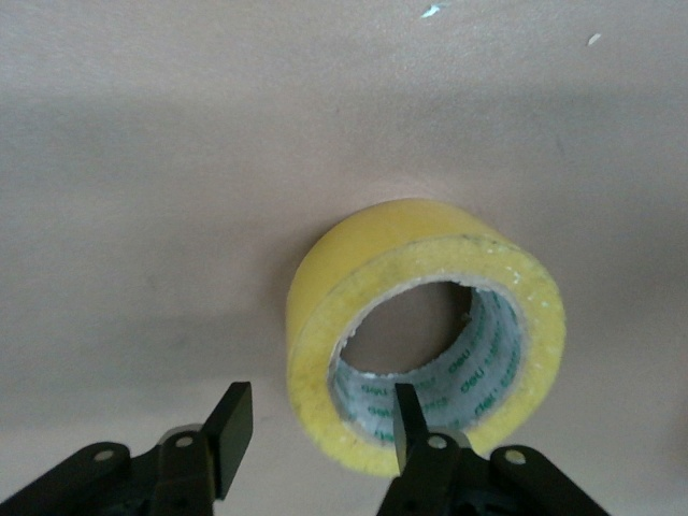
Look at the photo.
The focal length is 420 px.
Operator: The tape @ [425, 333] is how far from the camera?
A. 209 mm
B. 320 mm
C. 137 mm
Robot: A
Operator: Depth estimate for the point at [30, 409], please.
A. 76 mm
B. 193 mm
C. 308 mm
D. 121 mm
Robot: B
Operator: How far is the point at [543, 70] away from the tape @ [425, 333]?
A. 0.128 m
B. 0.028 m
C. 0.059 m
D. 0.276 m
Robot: A
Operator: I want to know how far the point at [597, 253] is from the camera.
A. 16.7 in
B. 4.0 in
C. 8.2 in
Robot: C
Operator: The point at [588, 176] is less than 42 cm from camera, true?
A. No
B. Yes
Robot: B
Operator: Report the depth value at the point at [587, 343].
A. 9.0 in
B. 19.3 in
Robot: A
